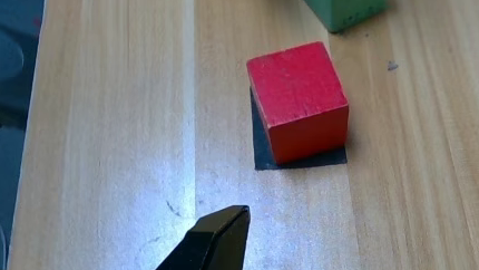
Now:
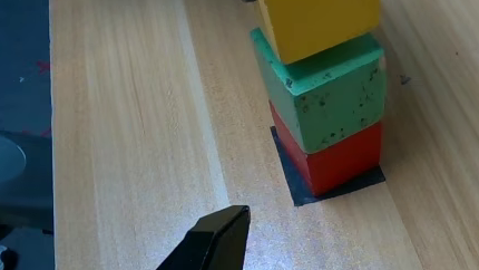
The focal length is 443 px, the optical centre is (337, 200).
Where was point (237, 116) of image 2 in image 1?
[221, 68]
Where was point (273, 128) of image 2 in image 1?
[252, 88]
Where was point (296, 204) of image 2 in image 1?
[257, 168]
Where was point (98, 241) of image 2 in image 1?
[64, 164]
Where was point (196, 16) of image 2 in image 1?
out of view
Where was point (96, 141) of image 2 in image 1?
[80, 63]
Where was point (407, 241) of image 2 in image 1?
[351, 225]
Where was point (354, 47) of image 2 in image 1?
moved
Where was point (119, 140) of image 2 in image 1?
[103, 67]
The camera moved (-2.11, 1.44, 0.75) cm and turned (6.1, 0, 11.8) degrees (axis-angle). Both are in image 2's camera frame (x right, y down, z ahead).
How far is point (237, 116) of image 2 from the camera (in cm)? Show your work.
In image 1: (221, 68)
Lens distortion: small
Without the rotation = (221, 68) rotated by (-6.1, 0, -11.8) degrees = (204, 143)
Parallax in x = 204 - 237 = -33 px
Pixels from centre = 204 - 337 = -133 px
Depth = (focal length * move right - pixels from centre * move ahead) / parallax = (443 * (-2.11) - (-133) * 0.75) / (-33) = (-934.73 - (-99.75)) / (-33) = -834.98 / (-33) = 25.3 cm
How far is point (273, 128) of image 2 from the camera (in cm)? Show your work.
In image 1: (252, 88)
Lens distortion: small
Without the rotation = (252, 88) rotated by (-6.1, 0, -11.8) degrees = (238, 156)
Parallax in x = 238 - 273 = -35 px
Pixels from centre = 238 - 337 = -99 px
Depth = (focal length * move right - pixels from centre * move ahead) / parallax = (443 * (-2.11) - (-99) * 0.75) / (-35) = (-934.73 - (-74.25)) / (-35) = -860.48 / (-35) = 24.6 cm
